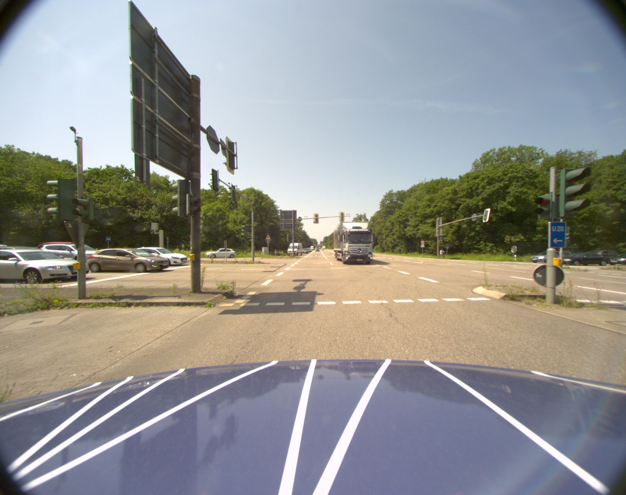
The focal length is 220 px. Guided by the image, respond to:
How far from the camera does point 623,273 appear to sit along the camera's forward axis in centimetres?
1515

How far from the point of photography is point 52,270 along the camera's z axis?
9.55m

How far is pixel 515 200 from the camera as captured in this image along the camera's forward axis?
35.1 meters

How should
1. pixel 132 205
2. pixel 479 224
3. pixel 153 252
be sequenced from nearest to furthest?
pixel 153 252 < pixel 132 205 < pixel 479 224

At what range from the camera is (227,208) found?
4906 centimetres

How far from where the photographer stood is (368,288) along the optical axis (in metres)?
8.61

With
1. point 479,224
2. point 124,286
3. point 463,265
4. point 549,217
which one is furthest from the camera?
point 479,224

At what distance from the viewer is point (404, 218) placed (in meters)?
55.8

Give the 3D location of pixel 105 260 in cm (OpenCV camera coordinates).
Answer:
(-1218, 61, 1285)

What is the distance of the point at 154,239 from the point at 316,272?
34231 millimetres

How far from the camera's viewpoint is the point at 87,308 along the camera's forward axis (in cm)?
581

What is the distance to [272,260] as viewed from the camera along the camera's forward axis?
2617 centimetres

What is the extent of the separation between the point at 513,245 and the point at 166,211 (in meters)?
58.3

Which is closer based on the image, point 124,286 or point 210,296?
point 210,296

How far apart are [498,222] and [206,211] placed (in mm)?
50736

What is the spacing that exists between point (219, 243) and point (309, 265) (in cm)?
2587

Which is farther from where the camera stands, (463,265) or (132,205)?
(132,205)

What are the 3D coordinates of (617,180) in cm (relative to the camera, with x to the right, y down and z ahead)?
(4711, -1083, 3414)

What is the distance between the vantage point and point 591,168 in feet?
162

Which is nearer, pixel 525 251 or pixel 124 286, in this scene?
pixel 124 286

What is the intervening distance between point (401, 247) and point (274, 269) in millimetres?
52647

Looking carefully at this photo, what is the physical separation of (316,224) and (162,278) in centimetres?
2318

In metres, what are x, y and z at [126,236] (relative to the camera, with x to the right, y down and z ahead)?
(-29.89, -2.17, 34.98)
